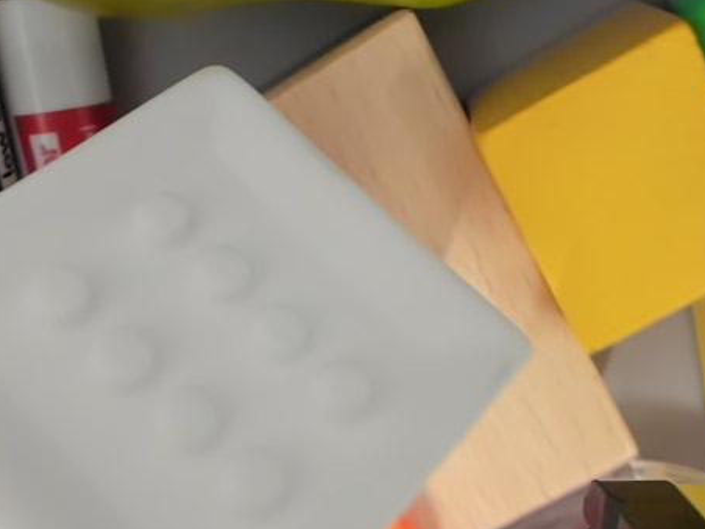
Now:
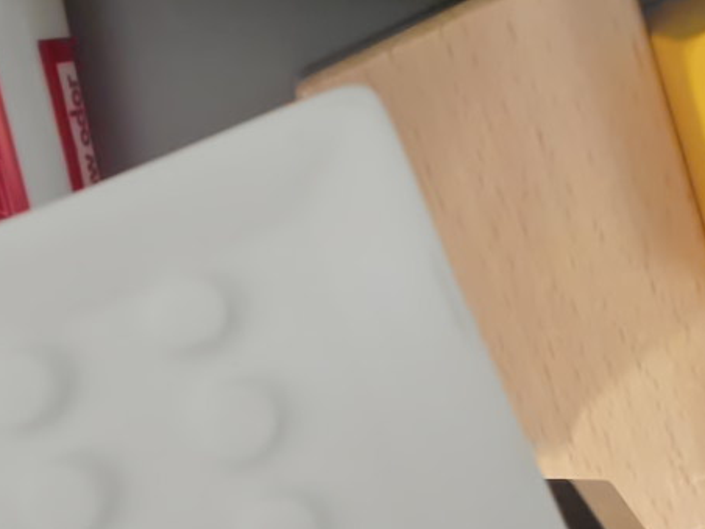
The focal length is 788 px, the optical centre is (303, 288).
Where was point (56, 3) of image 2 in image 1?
[92, 23]
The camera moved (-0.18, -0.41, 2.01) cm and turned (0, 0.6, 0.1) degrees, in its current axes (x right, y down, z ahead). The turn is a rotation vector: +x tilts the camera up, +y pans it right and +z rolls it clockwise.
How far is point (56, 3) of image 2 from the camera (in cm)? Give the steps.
Match in image 1: (92, 23)
Lens distortion: small
Without the rotation = (92, 23) rotated by (0, -0.6, -0.1) degrees = (83, 23)
Shift in x = 83 - 56 = 27 px
Pixels from centre = 83 - 303 = -220 px
Depth = (focal length * move right - pixels from centre * move ahead) / shift = (788 * (-0.18) - (-220) * 2.01) / 27 = (-141.84 - (-442.2)) / 27 = 300.36 / 27 = 11.1 cm
